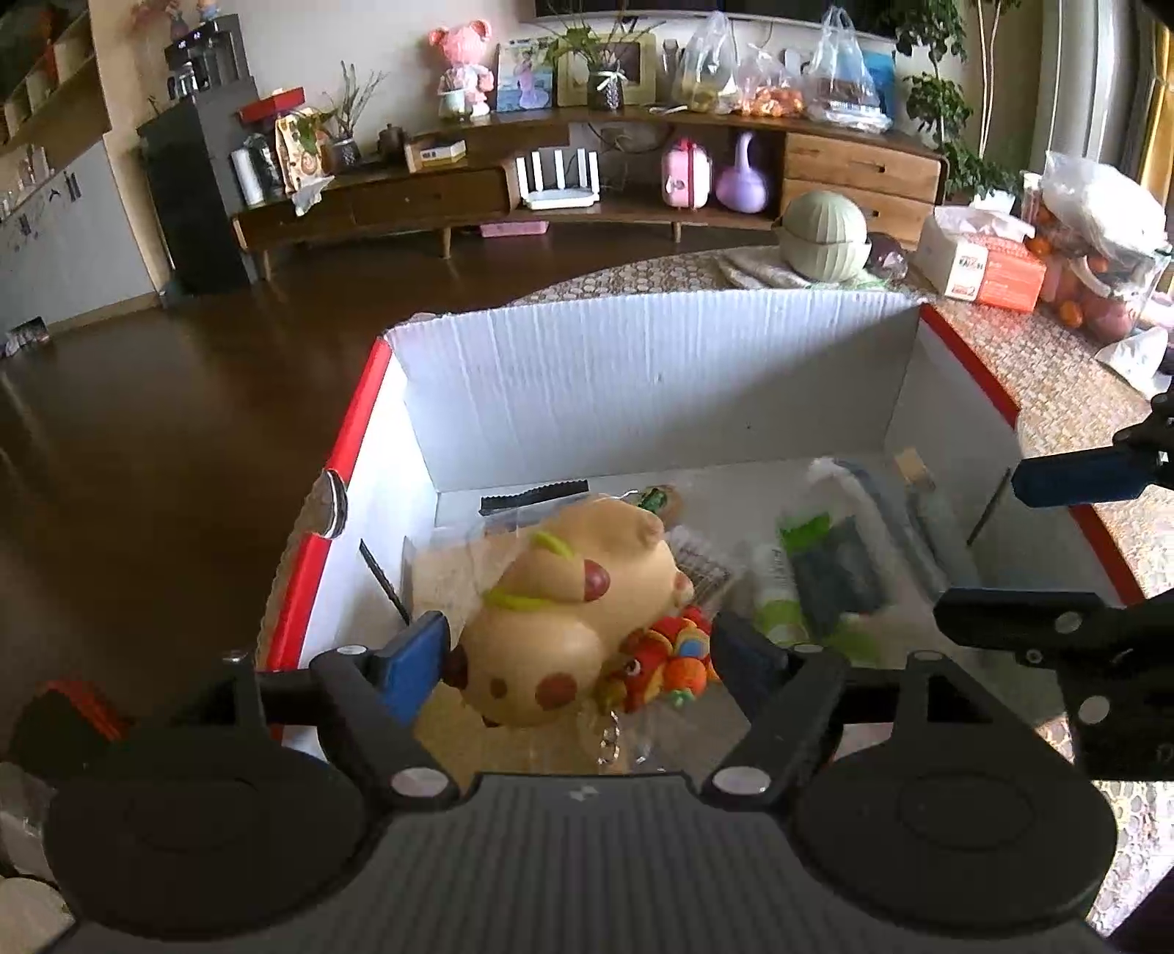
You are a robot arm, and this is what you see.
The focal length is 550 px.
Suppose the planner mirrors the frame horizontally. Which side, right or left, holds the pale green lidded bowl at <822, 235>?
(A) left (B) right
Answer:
(A)
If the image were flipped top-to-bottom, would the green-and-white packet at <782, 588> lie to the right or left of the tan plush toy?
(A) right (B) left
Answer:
(A)
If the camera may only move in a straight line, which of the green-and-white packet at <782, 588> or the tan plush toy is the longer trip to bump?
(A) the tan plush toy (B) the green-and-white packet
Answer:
(B)
